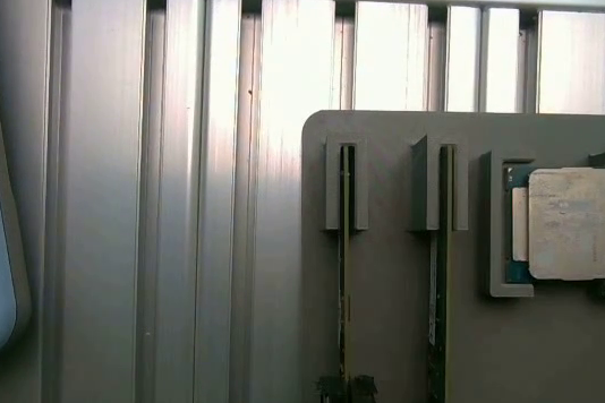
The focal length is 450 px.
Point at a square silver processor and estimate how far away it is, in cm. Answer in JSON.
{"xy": [580, 212], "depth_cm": 17.1}
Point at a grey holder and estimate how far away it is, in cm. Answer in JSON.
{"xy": [335, 142], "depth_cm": 16.3}
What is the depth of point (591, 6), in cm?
19.2
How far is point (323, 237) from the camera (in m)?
0.185
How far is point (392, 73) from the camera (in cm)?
19.0
